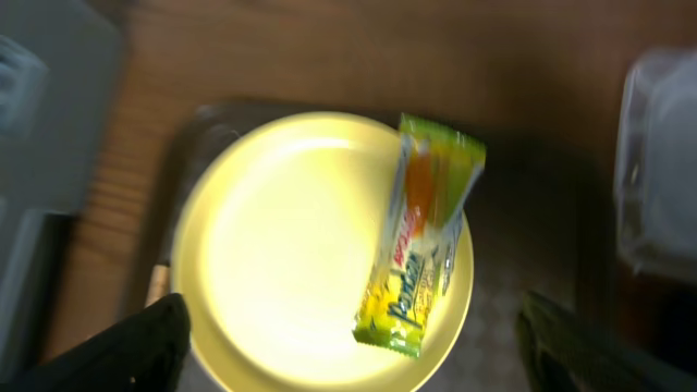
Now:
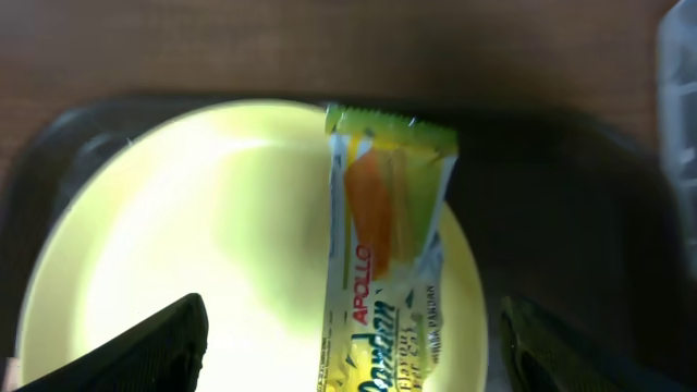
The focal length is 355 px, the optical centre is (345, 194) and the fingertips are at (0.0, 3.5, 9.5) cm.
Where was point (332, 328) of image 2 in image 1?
[380, 261]
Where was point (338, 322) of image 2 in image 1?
[384, 258]
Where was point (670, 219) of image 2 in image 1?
[608, 221]
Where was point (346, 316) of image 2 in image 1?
[390, 256]
